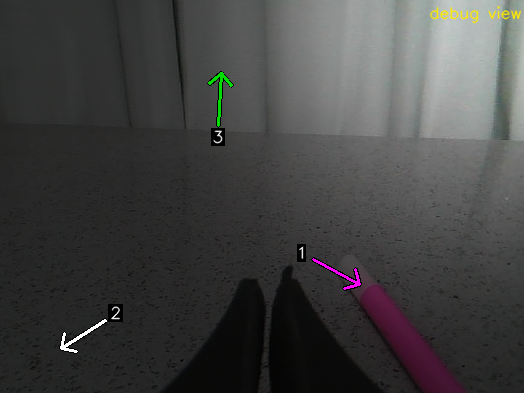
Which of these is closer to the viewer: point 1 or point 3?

point 1

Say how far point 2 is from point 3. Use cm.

around 41.4 centimetres

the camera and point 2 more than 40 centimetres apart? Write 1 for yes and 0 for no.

0

